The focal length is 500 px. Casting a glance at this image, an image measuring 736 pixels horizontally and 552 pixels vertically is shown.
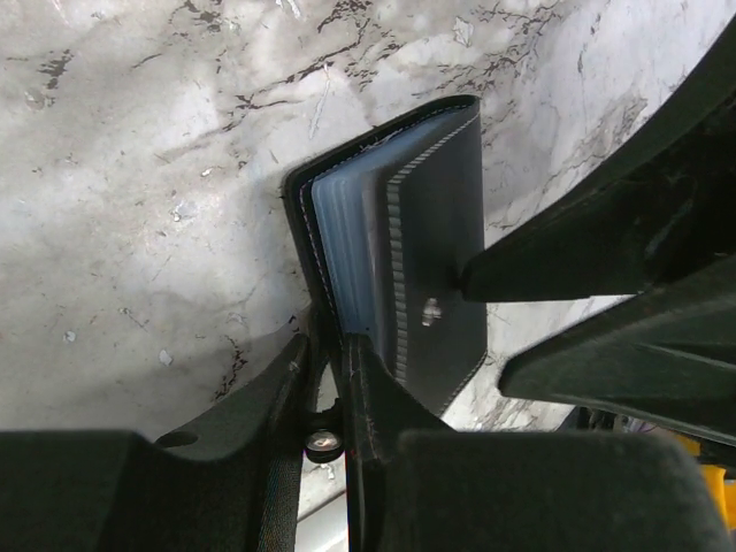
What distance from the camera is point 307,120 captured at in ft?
0.444

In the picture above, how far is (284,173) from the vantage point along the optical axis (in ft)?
0.440

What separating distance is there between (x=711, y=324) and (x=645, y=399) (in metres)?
0.029

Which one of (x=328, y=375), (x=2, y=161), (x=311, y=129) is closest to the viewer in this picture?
(x=2, y=161)

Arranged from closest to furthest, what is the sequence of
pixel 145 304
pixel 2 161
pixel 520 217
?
pixel 2 161, pixel 145 304, pixel 520 217

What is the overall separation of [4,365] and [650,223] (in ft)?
0.590

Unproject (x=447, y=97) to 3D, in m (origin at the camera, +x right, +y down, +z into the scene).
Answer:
(0.028, -0.062, 0.175)

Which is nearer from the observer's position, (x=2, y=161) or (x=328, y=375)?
(x=2, y=161)

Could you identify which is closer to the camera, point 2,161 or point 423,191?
point 2,161

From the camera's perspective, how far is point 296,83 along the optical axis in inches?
5.11

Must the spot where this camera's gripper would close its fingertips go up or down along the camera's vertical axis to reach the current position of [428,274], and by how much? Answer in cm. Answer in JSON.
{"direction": "up", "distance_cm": 2.1}

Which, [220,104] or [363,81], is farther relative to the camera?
[363,81]

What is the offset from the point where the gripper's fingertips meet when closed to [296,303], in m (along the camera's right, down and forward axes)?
(-0.010, -0.012, 0.001)

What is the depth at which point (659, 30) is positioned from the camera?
0.998 ft

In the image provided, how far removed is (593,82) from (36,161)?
256 millimetres

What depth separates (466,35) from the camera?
6.88 inches

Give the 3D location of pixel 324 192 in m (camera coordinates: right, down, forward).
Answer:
(-0.011, -0.022, 0.130)

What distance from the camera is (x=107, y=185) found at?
10.3 cm

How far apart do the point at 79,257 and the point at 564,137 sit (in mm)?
224

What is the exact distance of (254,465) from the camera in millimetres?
61

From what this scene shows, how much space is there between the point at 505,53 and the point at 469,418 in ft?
0.558

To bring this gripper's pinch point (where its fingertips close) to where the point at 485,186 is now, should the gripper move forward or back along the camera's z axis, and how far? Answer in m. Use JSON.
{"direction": "forward", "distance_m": 0.061}

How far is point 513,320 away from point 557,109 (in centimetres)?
10.5

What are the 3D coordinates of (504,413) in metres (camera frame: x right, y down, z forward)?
(0.077, 0.078, 0.285)

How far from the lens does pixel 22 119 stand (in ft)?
0.292

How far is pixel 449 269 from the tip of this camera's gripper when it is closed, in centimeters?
4.7

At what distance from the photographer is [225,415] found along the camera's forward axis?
0.274 feet
